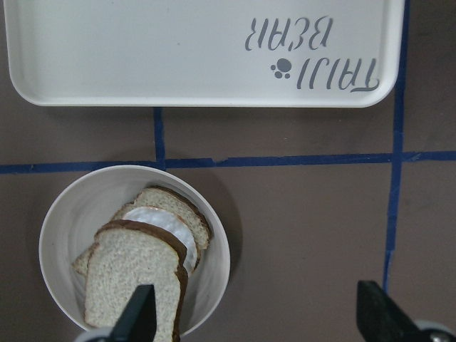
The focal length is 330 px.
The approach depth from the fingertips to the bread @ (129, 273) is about 15.8 cm.
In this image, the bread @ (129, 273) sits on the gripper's left.
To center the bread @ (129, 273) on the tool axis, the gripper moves 11.0 cm left and 6.1 cm down.
